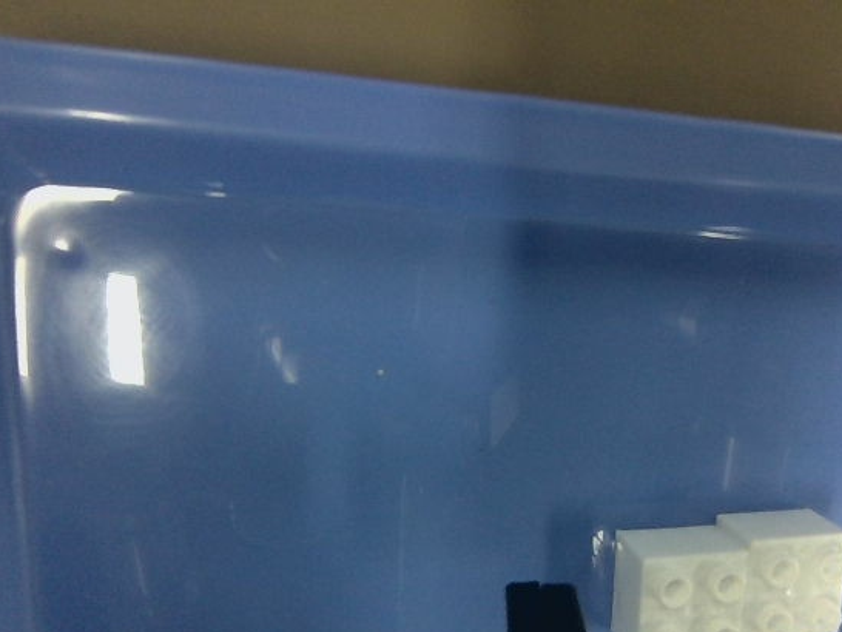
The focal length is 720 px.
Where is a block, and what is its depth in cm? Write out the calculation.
Position in the image: (680, 578)
Endpoints: (614, 595), (744, 595)
Span in pixels = 744 - 614 = 130 px
Real span ≈ 3.5 cm
Distance = focal length * real span / span in pixels = 720 * 3.5 / 130 = 19.4 cm
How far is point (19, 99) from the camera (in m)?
0.131
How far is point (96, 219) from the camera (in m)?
0.164
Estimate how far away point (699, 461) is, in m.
0.210
